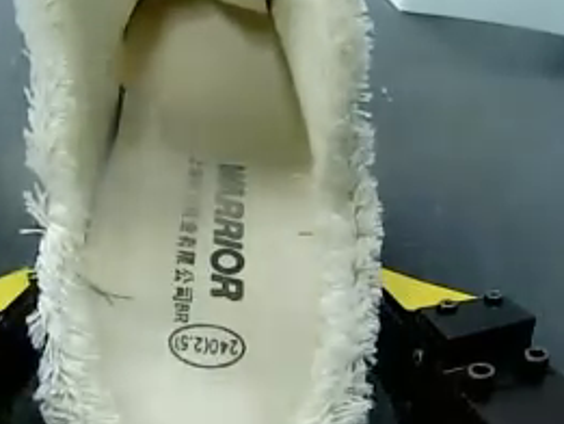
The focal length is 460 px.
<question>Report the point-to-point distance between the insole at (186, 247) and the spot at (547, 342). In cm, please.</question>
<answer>13.4</answer>
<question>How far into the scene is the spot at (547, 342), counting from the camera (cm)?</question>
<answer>14.5</answer>
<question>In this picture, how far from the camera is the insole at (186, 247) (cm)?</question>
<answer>11.5</answer>
